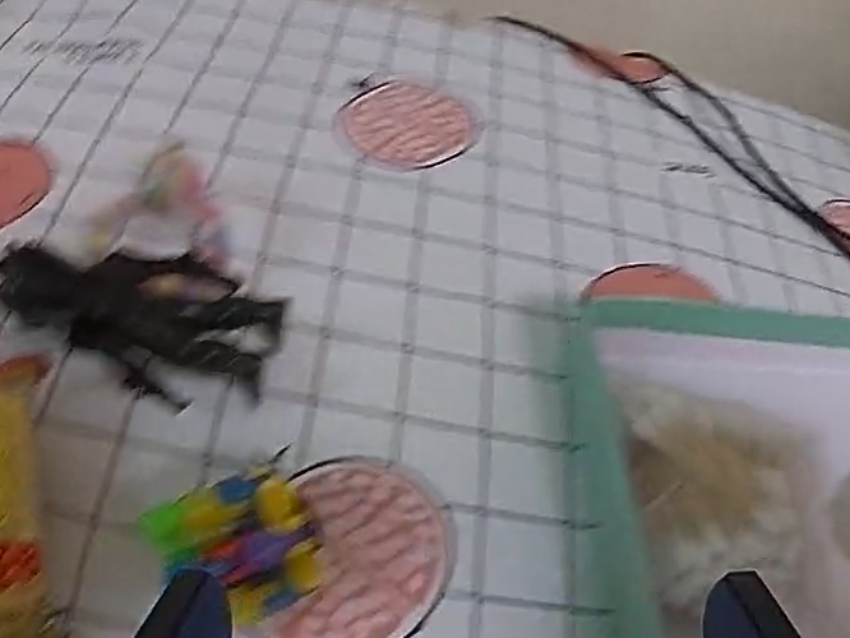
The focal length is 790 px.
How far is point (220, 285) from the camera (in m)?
0.258
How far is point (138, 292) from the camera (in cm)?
23.7
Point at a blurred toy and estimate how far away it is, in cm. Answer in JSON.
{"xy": [250, 536], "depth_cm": 18.6}
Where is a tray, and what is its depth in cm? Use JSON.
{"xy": [620, 523], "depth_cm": 22.8}
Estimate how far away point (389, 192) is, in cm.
32.4
